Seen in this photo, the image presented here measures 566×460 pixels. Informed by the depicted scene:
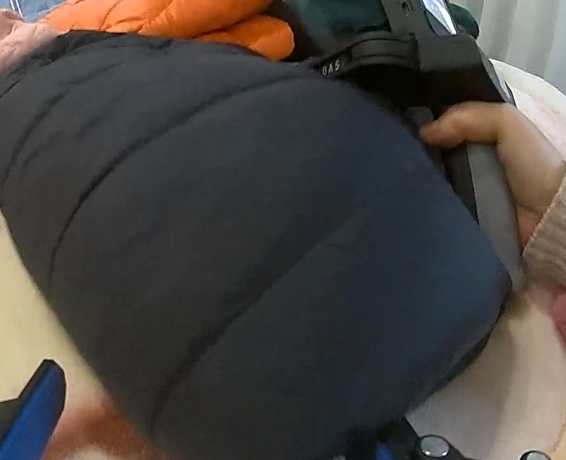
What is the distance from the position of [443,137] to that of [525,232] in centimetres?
6.6

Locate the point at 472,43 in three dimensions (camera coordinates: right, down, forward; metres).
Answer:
(0.097, -0.090, 0.168)

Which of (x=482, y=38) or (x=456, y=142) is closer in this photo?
(x=456, y=142)

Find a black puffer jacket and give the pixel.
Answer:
[228,249]

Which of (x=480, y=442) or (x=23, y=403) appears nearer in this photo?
(x=23, y=403)

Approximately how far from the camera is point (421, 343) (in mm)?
103

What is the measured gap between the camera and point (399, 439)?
0.087 m

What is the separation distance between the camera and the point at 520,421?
14.6cm

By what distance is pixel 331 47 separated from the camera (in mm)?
399

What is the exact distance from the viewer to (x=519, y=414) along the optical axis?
0.489 feet

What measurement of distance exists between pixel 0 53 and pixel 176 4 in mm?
157

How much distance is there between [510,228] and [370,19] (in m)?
0.303

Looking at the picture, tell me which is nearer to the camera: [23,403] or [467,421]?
[23,403]

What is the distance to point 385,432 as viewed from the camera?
0.093m

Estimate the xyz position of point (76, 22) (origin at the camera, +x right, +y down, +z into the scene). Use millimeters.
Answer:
(-186, -208, 319)

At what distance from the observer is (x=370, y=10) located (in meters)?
0.385

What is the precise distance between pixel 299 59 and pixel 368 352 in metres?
0.396

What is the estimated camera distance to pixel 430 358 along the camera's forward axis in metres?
0.102
